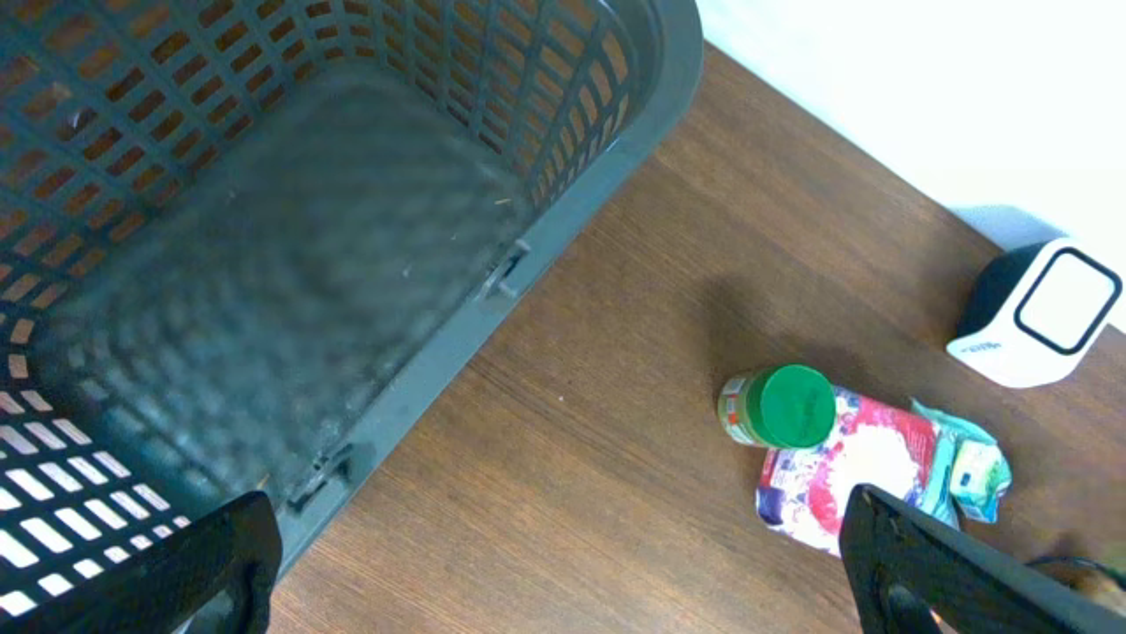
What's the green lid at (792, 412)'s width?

Roughly 7.0 centimetres.

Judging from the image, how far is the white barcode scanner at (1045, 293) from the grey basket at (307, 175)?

Roughly 66.0 centimetres.

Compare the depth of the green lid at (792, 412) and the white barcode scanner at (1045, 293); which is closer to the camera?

The green lid.

